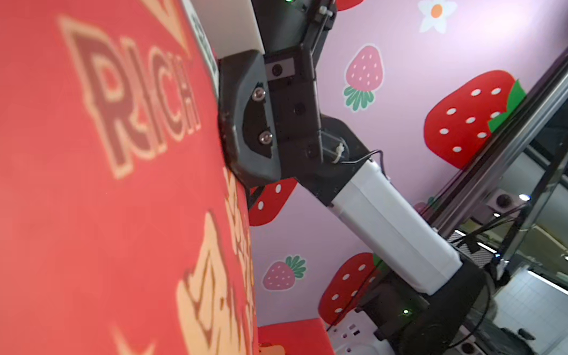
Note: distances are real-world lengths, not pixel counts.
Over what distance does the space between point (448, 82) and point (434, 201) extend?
0.190 m

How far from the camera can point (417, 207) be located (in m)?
0.711

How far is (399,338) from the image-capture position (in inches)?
17.11

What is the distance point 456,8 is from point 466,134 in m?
0.187

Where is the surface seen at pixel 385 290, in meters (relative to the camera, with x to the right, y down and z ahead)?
(0.125, 0.137, 0.468)

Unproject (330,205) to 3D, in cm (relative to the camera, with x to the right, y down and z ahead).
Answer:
(4.0, 2.6, 34.3)

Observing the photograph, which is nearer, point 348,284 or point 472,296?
point 472,296

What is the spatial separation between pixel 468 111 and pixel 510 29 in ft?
0.401

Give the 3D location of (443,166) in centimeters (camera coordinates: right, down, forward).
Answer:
(27.3, -1.1, 70.2)

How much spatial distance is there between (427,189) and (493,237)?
0.170 m

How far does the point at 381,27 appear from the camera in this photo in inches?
25.01

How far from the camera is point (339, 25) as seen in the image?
2.045 ft

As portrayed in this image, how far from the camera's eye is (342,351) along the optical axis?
0.445 meters

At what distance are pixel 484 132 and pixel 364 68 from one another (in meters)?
0.239

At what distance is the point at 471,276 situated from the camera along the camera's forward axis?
0.426 metres

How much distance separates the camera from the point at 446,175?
0.707 m

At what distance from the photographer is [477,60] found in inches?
26.41

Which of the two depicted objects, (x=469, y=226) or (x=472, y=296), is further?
(x=469, y=226)

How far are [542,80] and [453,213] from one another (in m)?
0.237

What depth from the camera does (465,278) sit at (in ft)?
1.398
